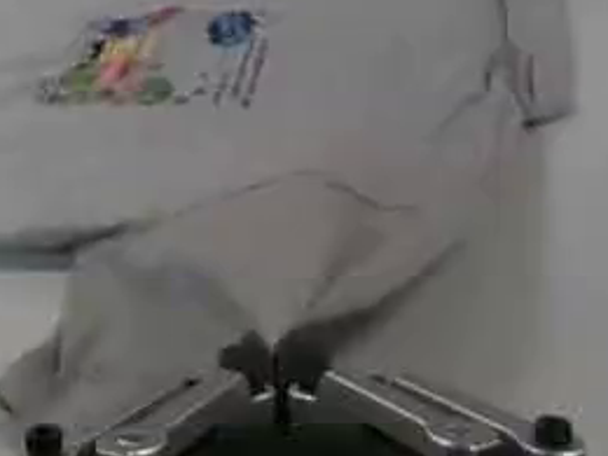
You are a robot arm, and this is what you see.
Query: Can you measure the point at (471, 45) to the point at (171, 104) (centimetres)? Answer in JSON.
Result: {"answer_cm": 18.3}
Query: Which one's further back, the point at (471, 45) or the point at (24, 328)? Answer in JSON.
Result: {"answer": "point at (471, 45)"}
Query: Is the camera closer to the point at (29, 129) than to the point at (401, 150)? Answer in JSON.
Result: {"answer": false}
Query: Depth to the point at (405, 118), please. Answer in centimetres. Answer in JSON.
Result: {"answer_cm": 41.3}
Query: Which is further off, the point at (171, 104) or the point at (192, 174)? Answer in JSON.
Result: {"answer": "point at (171, 104)"}
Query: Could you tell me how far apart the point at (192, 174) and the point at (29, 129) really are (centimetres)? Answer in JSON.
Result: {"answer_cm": 13.0}
